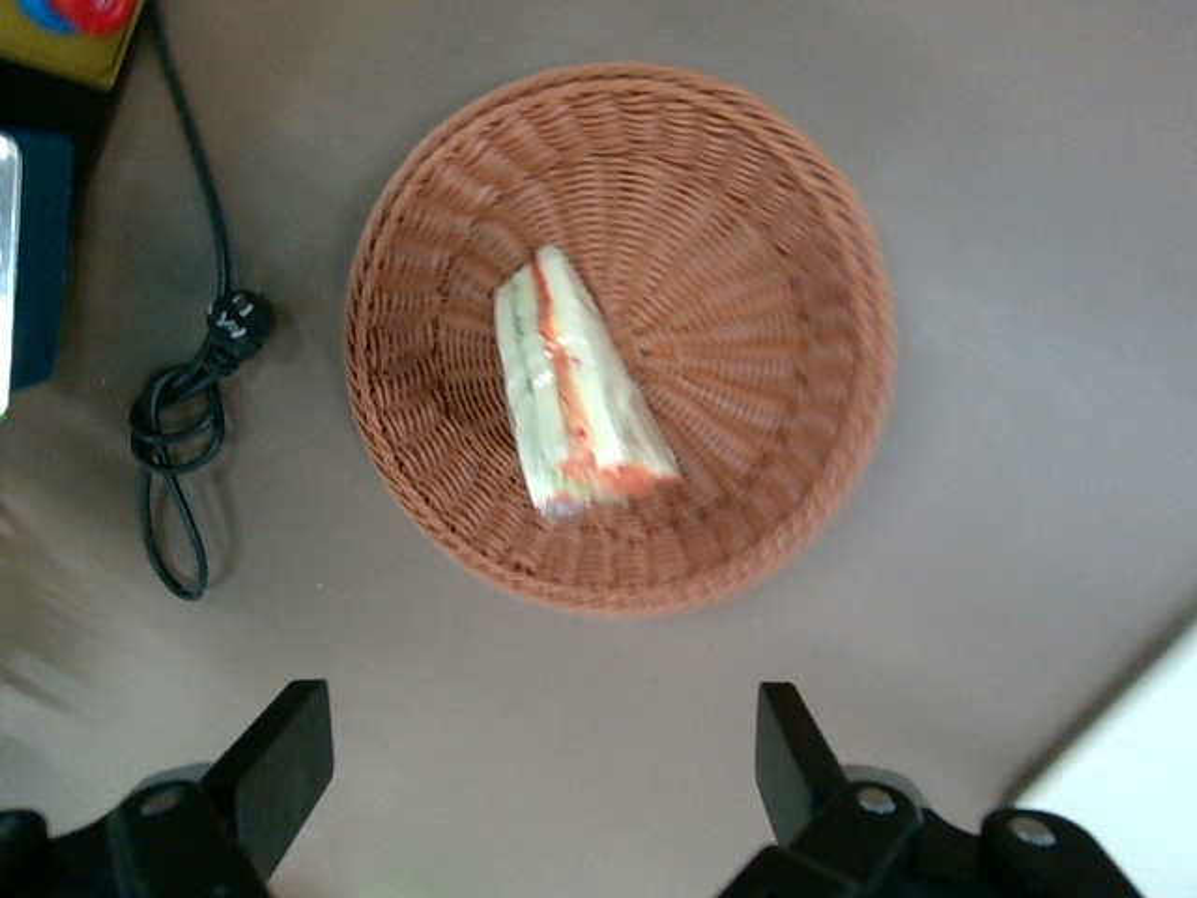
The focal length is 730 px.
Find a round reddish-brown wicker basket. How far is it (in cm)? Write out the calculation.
Pixel: (807, 227)
Edges: (619, 64), (619, 612)
Apparent size = 612 - 64 = 548 px
Actual size: about 29.0 cm
Depth = focal length * actual size / apparent size = 730 * 29.0 / 548 = 38.6 cm
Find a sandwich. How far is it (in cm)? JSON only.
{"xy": [578, 395], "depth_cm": 34.2}
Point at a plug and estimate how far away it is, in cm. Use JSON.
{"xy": [240, 322], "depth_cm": 43.8}
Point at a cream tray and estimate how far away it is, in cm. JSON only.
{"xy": [1147, 771], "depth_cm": 45.7}
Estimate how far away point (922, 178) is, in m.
0.39
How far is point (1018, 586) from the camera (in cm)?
44.2
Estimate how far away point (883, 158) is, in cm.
39.3
